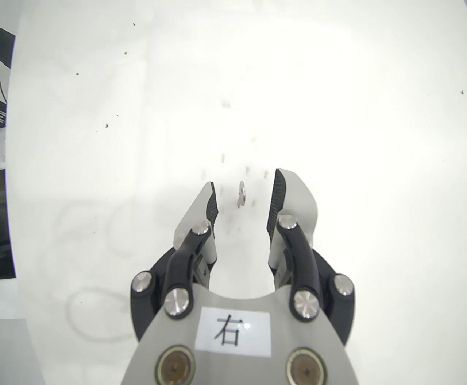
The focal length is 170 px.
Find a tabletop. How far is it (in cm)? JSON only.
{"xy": [108, 125], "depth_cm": 16.0}
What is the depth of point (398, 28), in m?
0.161
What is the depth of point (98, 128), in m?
0.161
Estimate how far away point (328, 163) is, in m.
0.155
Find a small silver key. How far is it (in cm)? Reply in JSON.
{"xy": [242, 193], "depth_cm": 15.4}
